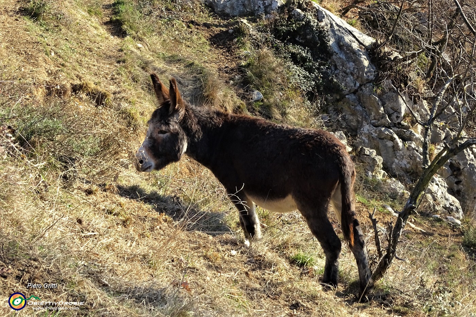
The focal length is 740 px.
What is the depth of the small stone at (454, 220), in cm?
1942.2
